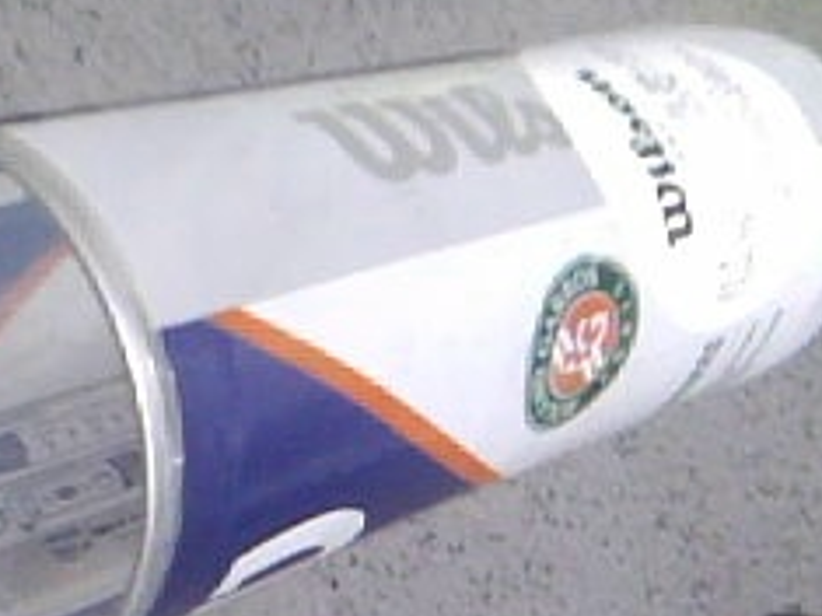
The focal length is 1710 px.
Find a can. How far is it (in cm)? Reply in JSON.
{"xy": [127, 362], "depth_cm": 20.1}
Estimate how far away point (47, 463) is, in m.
0.274
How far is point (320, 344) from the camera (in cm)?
22.2
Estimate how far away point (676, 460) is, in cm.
37.5
